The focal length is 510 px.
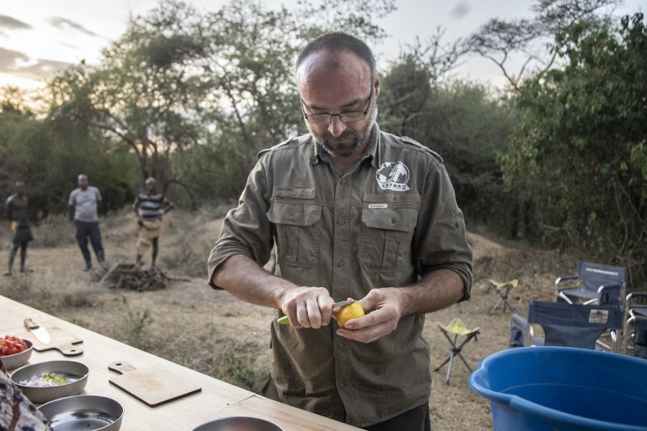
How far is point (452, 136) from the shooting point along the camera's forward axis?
14.0 meters

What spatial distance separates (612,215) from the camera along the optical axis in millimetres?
7691

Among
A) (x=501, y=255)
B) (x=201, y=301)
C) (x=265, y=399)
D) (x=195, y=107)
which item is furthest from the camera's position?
(x=195, y=107)

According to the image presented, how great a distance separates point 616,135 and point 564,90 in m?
0.94

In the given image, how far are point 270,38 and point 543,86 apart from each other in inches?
372

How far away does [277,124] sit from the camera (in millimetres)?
14242

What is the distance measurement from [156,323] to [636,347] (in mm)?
5196

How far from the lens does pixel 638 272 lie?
7332 millimetres

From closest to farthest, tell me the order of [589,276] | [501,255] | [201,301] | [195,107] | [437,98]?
[589,276] → [201,301] → [501,255] → [437,98] → [195,107]

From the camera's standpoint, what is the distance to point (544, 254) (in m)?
10.8

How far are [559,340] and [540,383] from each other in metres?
3.19

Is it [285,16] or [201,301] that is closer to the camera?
[201,301]

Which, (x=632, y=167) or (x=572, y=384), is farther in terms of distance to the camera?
(x=632, y=167)

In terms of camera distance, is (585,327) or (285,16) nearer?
(585,327)

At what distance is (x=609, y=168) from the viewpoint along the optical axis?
7230 millimetres

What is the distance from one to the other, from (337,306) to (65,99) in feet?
64.7

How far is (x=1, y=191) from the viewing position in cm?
1970

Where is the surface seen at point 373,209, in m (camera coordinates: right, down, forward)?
(0.17, -0.02, 1.77)

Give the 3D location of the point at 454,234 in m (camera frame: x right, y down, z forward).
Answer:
(0.45, 0.07, 1.75)

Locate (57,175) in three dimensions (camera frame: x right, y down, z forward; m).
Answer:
(-10.59, -1.58, 20.25)

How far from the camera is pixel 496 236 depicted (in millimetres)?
13531

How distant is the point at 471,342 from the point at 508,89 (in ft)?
31.9

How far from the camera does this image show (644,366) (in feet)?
3.65
